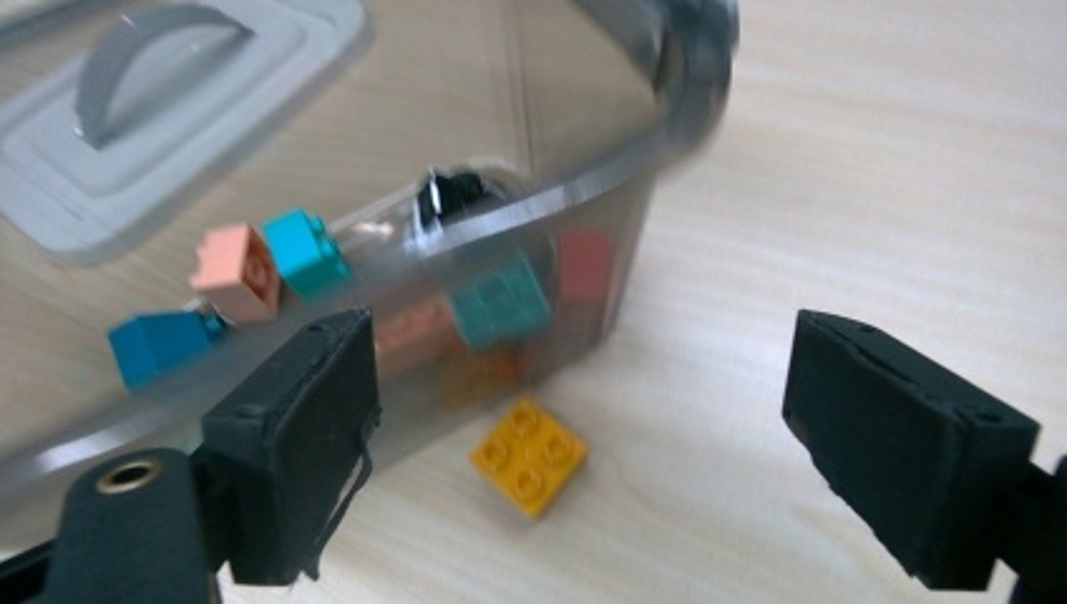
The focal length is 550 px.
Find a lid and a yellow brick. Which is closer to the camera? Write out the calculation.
Lid: pixel (162, 86), depth ≈ 34.7 cm
Yellow brick: pixel (529, 454), depth ≈ 19.8 cm
Comparison: 19.8 < 34.7
Closer: yellow brick
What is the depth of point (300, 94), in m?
0.335
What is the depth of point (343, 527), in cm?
21.2
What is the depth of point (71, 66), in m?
0.372
